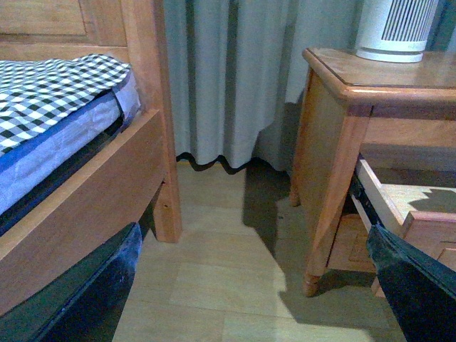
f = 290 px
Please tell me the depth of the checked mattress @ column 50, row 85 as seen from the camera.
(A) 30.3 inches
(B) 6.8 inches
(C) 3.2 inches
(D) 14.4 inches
D
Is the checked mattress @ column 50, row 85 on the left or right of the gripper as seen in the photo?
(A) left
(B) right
A
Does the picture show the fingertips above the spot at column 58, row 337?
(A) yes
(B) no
A
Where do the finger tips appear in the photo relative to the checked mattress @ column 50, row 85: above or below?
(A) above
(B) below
B
